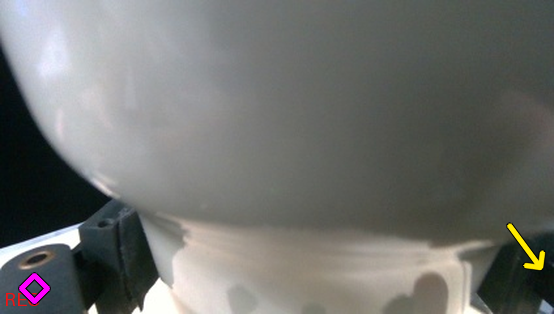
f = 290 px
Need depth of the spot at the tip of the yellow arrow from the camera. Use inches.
2.6 in

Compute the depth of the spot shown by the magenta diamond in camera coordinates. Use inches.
2.1 in

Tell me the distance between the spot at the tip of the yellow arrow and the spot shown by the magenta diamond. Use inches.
4.2 in

